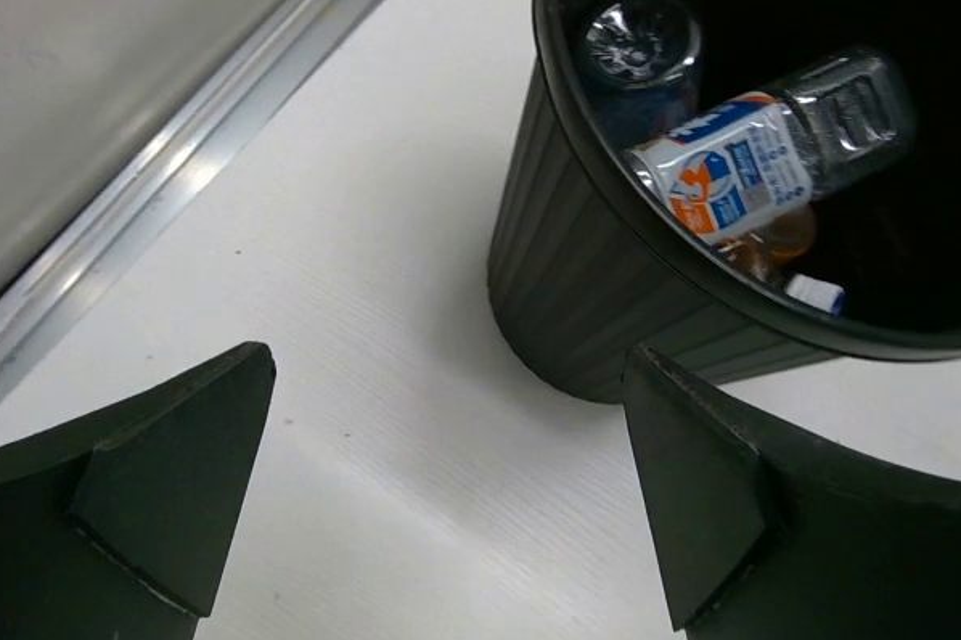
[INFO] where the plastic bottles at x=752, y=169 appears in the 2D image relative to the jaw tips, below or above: Above
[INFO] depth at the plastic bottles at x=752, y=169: 291 millimeters
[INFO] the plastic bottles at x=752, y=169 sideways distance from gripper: Right by 137 millimeters
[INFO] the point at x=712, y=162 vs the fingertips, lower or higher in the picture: Higher
